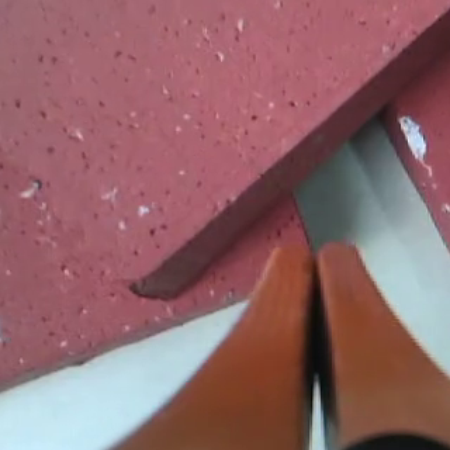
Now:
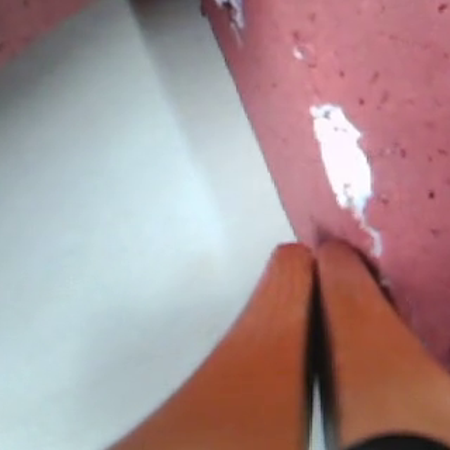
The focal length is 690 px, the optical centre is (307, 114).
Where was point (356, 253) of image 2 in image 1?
on the gripper
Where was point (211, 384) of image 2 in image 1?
on the gripper
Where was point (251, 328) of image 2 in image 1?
on the gripper
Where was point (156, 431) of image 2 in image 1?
on the gripper
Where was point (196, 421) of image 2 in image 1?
on the gripper
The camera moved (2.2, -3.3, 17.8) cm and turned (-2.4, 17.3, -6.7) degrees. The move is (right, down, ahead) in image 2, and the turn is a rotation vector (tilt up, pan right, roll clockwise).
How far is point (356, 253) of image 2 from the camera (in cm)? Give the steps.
In image 1: it moves with the camera, so can't triangulate
Depth ≈ 11.0 cm
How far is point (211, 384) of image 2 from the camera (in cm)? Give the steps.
In image 1: it moves with the camera, so can't triangulate
Depth ≈ 7.5 cm
